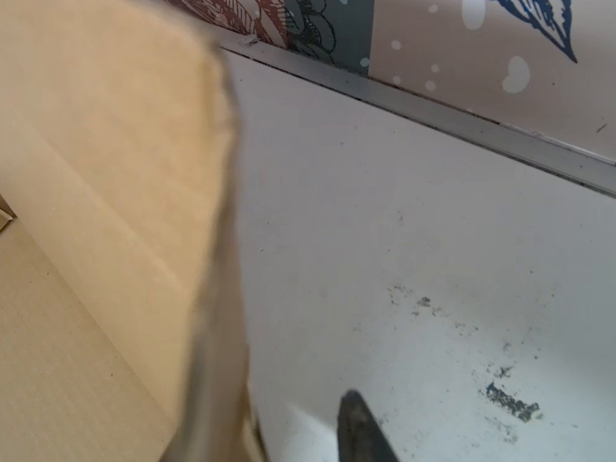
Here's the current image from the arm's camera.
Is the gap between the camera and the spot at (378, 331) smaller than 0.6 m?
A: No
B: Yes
B
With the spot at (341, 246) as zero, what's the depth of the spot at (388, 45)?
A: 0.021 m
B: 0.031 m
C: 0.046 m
C
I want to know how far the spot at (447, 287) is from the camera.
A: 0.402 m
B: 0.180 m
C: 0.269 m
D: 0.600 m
C
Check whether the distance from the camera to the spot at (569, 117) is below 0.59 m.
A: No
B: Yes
B
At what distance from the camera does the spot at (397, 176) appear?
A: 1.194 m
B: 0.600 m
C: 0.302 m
C
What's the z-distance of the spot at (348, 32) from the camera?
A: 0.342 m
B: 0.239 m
A
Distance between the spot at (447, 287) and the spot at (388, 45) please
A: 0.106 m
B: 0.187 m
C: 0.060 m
B
